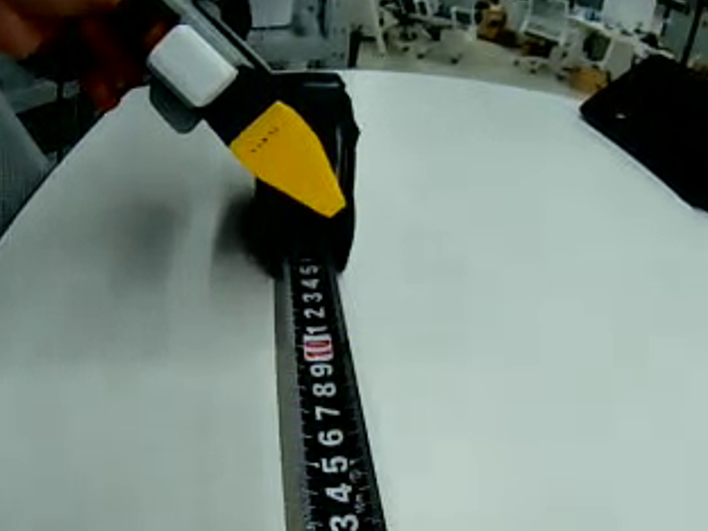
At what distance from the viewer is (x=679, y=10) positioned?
12.491 ft

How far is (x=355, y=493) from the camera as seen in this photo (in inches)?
4.75

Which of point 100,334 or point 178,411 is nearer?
point 178,411

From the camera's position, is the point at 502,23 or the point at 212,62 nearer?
the point at 212,62

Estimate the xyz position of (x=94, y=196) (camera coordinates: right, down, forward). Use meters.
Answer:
(-0.173, -0.054, 0.289)

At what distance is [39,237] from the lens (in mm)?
251

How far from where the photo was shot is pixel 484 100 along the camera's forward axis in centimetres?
49.7

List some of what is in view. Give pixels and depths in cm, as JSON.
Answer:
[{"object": "case", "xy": [339, 128], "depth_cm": 20.9}, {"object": "blade", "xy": [318, 470], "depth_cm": 12.7}]

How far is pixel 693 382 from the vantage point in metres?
0.192

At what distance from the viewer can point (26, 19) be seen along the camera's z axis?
155 mm

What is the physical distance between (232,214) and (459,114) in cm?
27.1

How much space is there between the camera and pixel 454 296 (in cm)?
22.4

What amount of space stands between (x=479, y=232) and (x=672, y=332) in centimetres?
12.4

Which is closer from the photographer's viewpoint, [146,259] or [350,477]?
[350,477]

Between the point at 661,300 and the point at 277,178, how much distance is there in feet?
0.726

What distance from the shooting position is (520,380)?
185mm

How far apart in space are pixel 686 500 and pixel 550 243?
16.6 cm

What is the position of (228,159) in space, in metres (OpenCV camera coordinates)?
(-0.088, -0.077, 0.329)
